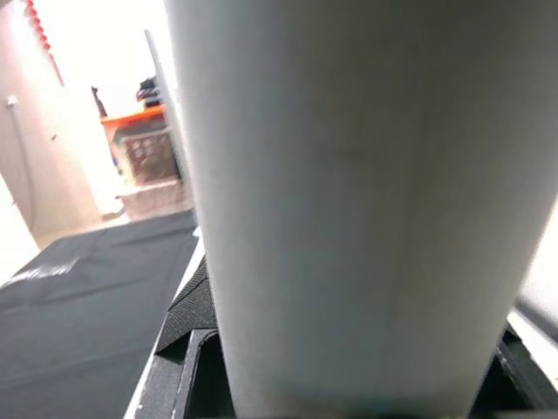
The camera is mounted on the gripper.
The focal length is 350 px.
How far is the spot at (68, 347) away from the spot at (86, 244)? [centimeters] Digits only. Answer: 48.2
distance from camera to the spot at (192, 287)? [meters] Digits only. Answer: 0.078
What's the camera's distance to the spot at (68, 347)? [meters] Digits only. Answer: 0.480
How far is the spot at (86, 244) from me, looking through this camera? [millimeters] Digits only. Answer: 907
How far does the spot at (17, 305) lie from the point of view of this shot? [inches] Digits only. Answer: 25.1
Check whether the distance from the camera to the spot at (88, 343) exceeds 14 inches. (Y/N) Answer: Y
